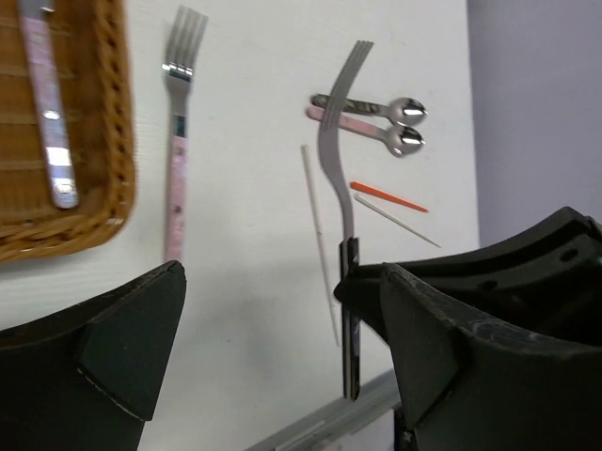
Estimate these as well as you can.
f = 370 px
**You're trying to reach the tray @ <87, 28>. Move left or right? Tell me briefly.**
Looks like left.

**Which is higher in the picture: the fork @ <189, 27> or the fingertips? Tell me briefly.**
The fork @ <189, 27> is higher in the picture.

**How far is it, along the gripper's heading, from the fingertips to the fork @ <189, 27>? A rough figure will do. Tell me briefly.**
Roughly 24 centimeters ahead of the tips.

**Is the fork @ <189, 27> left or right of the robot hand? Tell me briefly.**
It's left for the fork @ <189, 27>.

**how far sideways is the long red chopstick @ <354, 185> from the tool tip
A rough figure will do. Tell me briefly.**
Close to 8 centimeters to the right.

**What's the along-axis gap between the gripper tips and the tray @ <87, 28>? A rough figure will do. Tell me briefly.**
15 centimeters along the approach axis.

